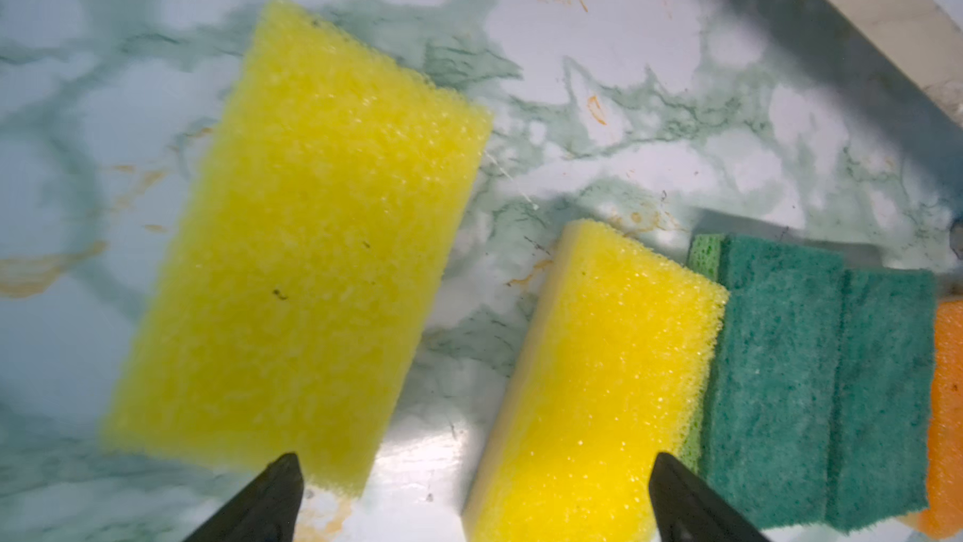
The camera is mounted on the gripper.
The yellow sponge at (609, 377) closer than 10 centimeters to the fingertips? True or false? True.
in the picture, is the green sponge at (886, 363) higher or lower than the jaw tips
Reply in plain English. The green sponge at (886, 363) is higher in the picture.
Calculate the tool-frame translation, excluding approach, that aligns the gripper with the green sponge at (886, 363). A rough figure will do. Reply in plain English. Move the gripper 20 centimeters to the right and 3 centimeters down.
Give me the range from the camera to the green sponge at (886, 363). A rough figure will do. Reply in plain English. Roughly 17 centimeters from the viewpoint.
